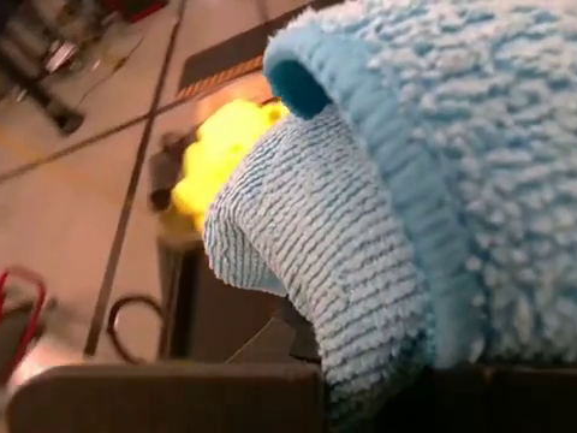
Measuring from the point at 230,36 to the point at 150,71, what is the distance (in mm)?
712

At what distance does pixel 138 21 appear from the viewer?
3755 mm

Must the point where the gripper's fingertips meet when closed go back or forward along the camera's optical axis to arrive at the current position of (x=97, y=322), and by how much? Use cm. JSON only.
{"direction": "forward", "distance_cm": 166.3}

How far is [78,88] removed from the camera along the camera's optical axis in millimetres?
3464

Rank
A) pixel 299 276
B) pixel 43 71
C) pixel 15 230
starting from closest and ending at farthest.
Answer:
pixel 299 276 < pixel 15 230 < pixel 43 71

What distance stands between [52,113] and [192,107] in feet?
4.42

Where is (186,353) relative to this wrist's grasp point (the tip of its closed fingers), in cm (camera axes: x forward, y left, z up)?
(35.8, 13.5, -14.3)

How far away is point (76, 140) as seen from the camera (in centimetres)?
289.5

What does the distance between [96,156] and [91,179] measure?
0.696 feet

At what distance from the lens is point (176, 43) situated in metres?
3.08

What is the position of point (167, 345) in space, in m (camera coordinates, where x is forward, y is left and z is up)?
(0.465, 0.143, -0.154)

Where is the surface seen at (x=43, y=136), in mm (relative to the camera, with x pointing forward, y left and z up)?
(3203, 1971, 645)

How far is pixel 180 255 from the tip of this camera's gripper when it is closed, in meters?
0.46

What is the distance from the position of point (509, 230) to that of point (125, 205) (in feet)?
7.63

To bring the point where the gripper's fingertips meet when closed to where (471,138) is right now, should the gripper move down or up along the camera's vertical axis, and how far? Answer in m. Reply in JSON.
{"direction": "up", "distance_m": 0.032}

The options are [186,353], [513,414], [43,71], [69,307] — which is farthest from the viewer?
[43,71]

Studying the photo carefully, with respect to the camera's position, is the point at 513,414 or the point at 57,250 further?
the point at 57,250

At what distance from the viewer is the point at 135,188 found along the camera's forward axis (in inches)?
88.03

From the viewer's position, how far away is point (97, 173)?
2.51m

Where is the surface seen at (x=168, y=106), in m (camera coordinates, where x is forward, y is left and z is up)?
(2.584, 0.781, 0.720)

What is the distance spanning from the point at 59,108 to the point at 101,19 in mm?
1532

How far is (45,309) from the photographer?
1.96m

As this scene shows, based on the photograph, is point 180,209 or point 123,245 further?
point 123,245

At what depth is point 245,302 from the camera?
1.542 feet

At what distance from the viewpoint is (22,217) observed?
2615 millimetres

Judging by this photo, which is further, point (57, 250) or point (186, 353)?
point (57, 250)

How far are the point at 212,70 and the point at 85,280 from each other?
1.51 metres
